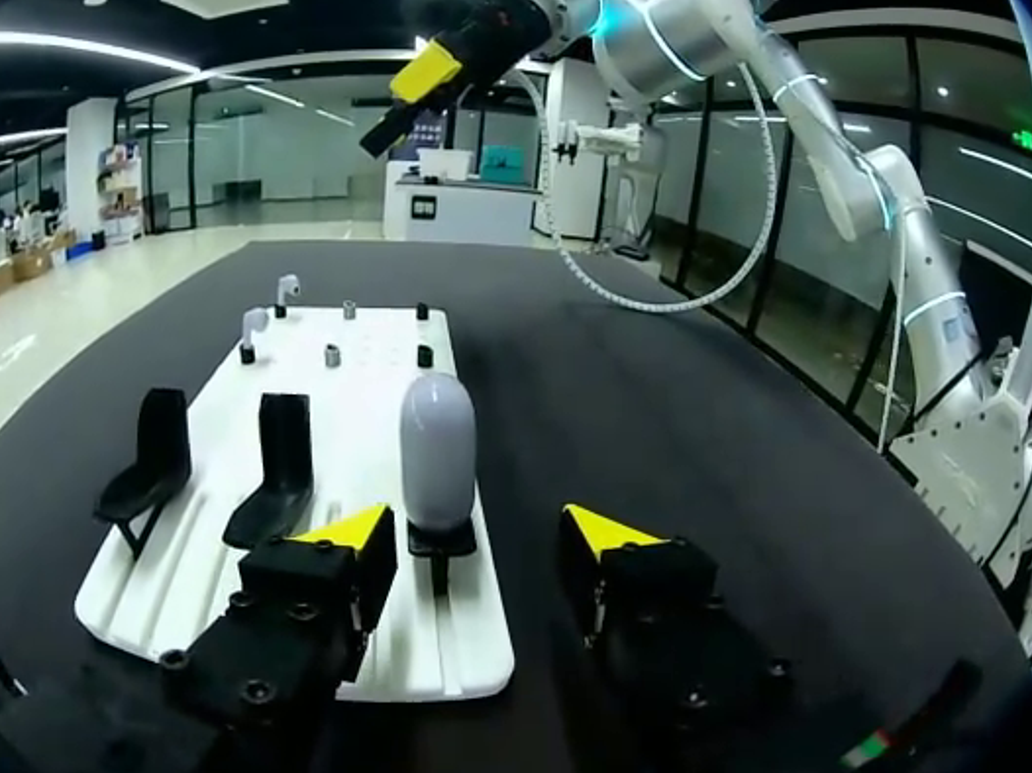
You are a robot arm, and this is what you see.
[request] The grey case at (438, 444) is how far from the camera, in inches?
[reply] I'd say 4.4 in.
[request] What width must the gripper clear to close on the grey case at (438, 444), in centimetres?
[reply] It measures about 2.1 cm.
